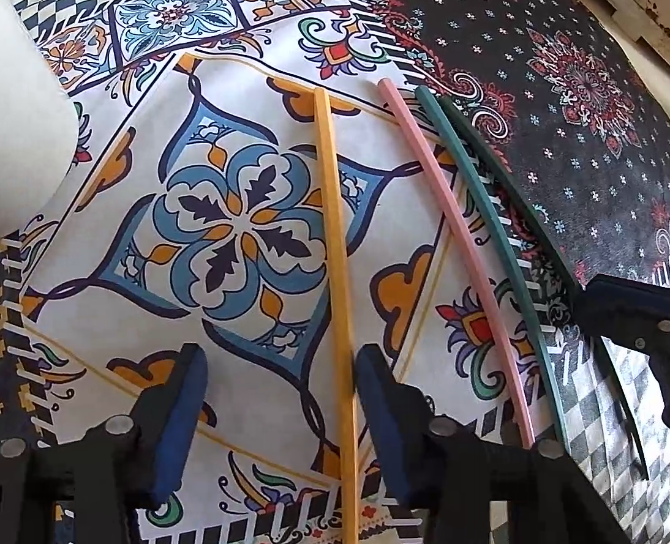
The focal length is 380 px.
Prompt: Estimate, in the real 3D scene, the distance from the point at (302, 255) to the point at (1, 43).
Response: 5.2 inches.

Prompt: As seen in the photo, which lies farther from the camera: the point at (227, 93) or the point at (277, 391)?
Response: The point at (227, 93).

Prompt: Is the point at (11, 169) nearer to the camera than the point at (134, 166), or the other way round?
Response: The point at (11, 169).

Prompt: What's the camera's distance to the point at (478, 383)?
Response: 5.2 inches.

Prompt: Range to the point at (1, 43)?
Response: 2.6 inches.

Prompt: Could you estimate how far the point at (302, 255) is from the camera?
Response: 5.3 inches.

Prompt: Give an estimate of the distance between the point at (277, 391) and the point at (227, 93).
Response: 4.9 inches.

